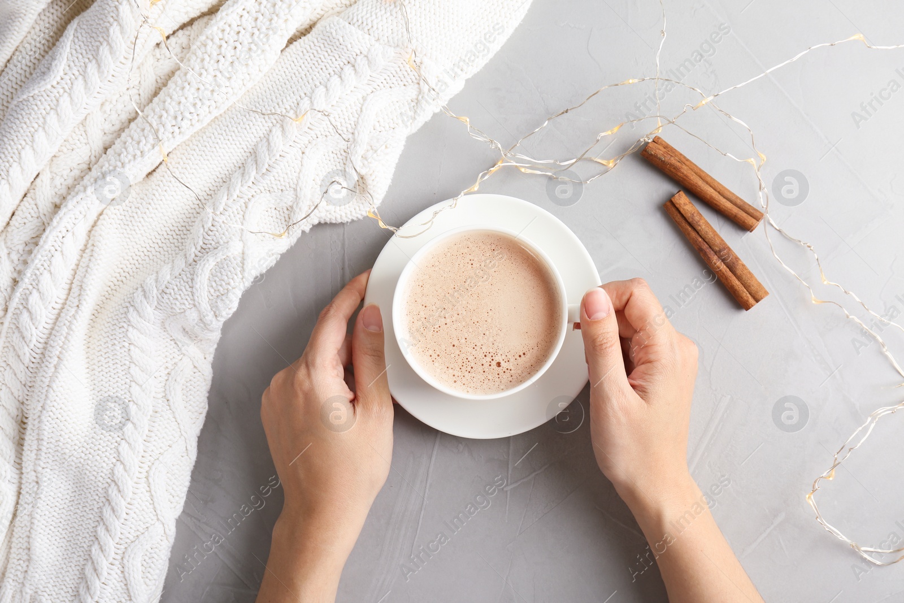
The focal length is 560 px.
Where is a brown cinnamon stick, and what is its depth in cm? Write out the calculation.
Position in the image: (700, 183)
Endpoints: (647, 144), (757, 224)
Apparent size = sqrt((757 - 647)^2 + (224 - 144)^2) = 136 px
Actual size: about 9.3 cm
Depth = focal length * actual size / apparent size = 560 * 9.3 / 136 = 38.3 cm
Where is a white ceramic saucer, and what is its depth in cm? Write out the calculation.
Position in the image: (527, 398)
Endpoints: (482, 438), (492, 195)
Apparent size = sqrt((492 - 482)^2 + (438 - 195)^2) = 243 px
Actual size: about 15.5 cm
Depth = focal length * actual size / apparent size = 560 * 15.5 / 243 = 35.7 cm
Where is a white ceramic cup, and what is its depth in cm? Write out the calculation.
Position in the image: (412, 340)
Endpoints: (392, 316), (578, 306)
Apparent size = sqrt((578 - 392)^2 + (316 - 306)^2) = 186 px
Actual size: about 10.7 cm
Depth = focal length * actual size / apparent size = 560 * 10.7 / 186 = 32.2 cm
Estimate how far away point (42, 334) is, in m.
0.364
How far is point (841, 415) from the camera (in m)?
0.393
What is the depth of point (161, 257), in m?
0.374
